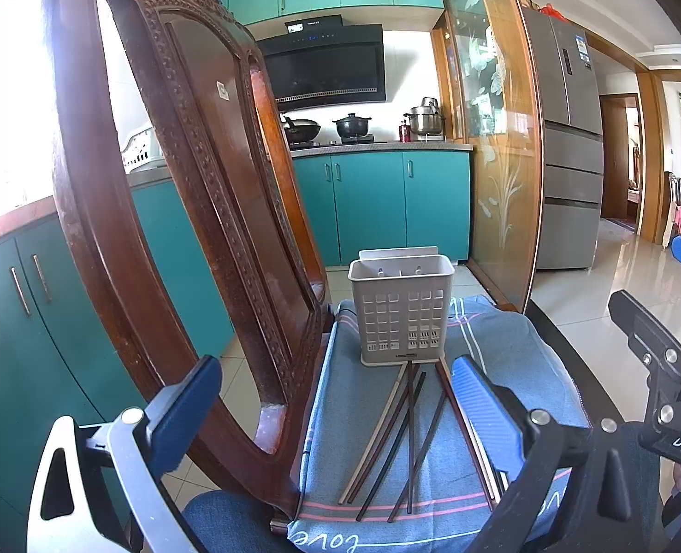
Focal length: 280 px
Please determine whether point <438, 165> is closer to the camera than point <337, 385>. no
What's the distance from my viewpoint to point <249, 59>? Point <249, 59> sits about 34.7 cm away.
I'd like the distance from the camera to point <346, 57>. 151.2 cm.
Estimate the distance from the camera to point <491, 470>. Point <491, 470> sits about 22.4 cm away.
Let me check the distance from point <380, 93> to point <491, 470>. The distance is about 218.6 cm.
